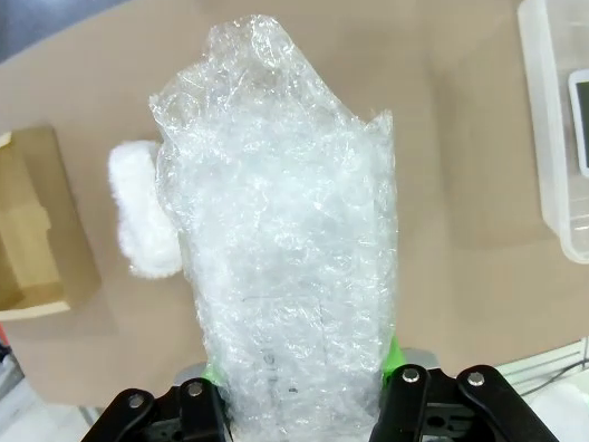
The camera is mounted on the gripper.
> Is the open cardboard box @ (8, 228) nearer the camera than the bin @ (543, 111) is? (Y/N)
N
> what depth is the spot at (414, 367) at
About 113 millimetres
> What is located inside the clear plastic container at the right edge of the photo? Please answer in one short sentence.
A white-framed object with a dark panel is inside the clear plastic container.
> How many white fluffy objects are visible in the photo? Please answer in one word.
One
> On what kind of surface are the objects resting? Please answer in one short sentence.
The objects are resting on a flat, plain brown surface.
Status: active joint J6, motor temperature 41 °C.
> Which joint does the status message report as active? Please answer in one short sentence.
The status message reports J6 as the active joint.
